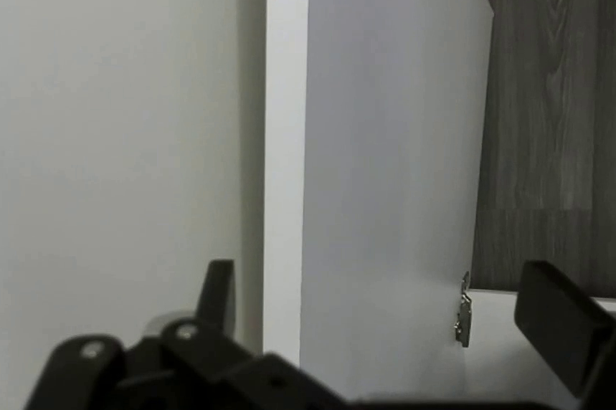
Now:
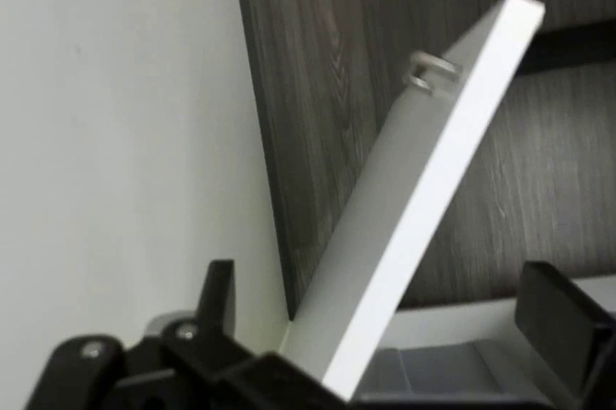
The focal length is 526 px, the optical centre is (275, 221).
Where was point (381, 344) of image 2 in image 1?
hidden
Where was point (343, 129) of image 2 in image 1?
[549, 73]
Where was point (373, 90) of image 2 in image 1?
[600, 25]
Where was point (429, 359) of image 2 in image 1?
out of view
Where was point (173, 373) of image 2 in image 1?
on the gripper
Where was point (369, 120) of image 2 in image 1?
[587, 63]
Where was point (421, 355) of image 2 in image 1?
hidden
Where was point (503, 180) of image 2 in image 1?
out of view
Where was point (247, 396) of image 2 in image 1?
on the gripper
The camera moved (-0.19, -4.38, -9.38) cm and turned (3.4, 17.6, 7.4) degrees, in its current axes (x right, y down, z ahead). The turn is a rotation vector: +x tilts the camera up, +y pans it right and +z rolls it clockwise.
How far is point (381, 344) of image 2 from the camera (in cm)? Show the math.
In image 1: hidden, so can't triangulate
Depth ≈ 104.6 cm
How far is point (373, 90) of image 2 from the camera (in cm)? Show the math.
In image 1: (600, 25)
Lens distortion: small
Without the rotation = (600, 25) rotated by (-3.4, -17.6, -7.4) degrees = (382, 55)
Parallax in y = 55 - 90 = -35 px
Pixels from centre = 55 - 221 = -166 px
Depth = (focal length × move down - pixels from centre × move ahead) / parallax = (526 × (-4.38) - (-166) × (-9.38)) / (-35) = (-2303.88 - 1557.08) / (-35) = -3860.96 / (-35) = 110.3 cm
